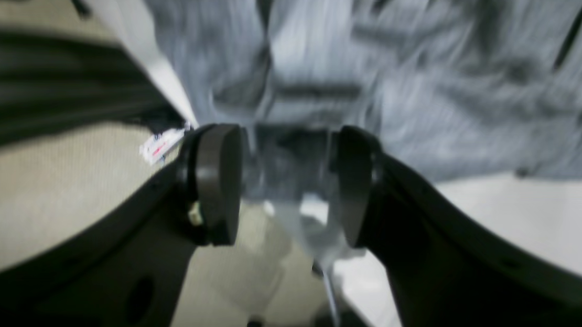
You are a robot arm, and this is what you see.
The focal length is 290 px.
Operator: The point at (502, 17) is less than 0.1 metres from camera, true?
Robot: No
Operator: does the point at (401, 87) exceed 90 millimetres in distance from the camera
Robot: Yes
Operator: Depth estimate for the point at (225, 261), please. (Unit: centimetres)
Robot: 106.0 centimetres or so.
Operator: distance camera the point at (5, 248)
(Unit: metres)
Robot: Somewhere near 1.051 metres.
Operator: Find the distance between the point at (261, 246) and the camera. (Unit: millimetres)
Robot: 1038 millimetres, roughly.
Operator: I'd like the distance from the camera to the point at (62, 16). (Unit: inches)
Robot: It's about 33.4 inches away.
